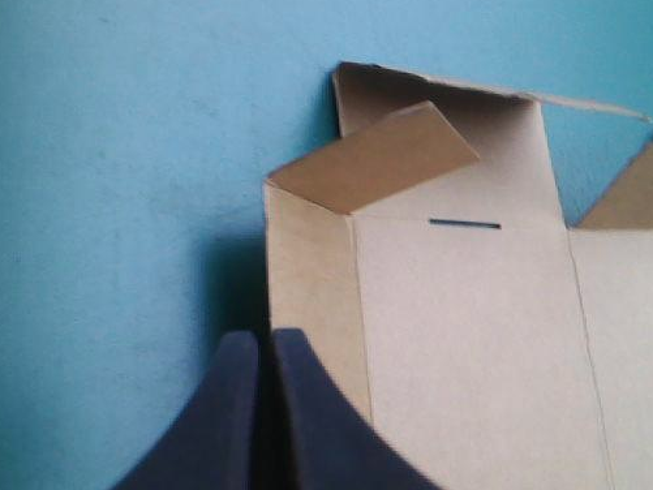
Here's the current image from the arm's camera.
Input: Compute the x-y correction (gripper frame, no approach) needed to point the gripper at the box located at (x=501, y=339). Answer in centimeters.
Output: 15.9 to the right, 15.7 down
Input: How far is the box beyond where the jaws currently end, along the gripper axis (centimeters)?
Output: 26.1
